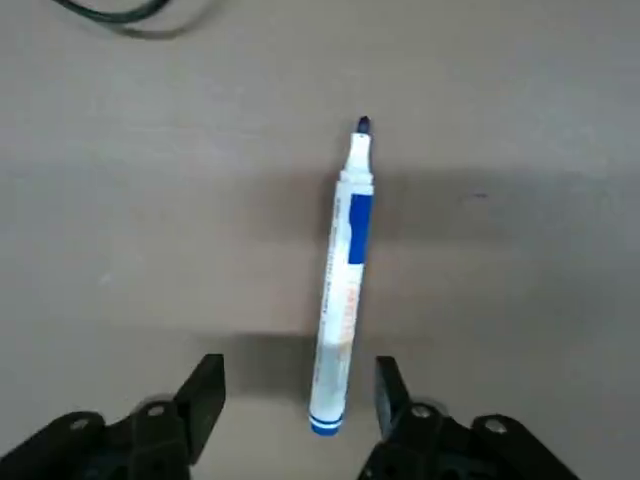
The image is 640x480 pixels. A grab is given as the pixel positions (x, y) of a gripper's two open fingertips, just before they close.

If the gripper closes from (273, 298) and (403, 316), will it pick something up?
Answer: Yes

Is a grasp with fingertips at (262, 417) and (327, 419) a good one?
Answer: No

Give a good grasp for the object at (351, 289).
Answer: [[299, 277], [385, 287]]

